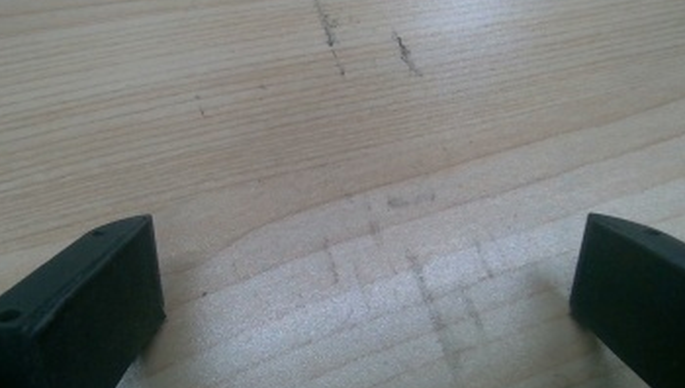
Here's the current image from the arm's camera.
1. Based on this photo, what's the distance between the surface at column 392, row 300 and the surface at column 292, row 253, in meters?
0.026 meters
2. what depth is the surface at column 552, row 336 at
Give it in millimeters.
95 millimeters
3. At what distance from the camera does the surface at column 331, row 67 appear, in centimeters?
13.0 centimeters
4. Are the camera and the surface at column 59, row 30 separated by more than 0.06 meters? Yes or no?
yes
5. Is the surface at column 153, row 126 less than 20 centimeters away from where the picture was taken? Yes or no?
yes
